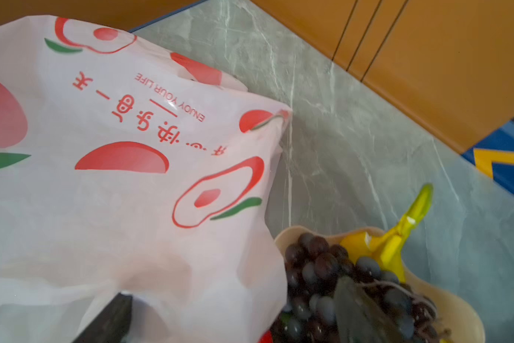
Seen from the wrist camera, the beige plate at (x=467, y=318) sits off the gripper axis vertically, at 14.4 cm down.
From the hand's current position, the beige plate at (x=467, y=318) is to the right.
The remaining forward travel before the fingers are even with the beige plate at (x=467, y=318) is 8.0 cm.
